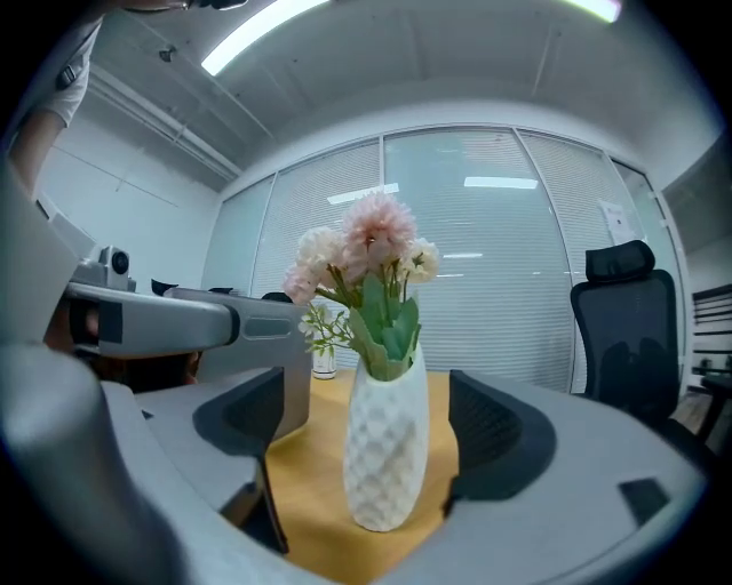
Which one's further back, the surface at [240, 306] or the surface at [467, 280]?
The surface at [467, 280]
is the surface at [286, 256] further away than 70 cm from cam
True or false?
True
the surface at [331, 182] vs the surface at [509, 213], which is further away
The surface at [331, 182]
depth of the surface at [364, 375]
11.6 cm
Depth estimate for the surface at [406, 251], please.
13.4 cm
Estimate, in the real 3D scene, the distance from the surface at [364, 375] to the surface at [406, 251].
9.9 cm
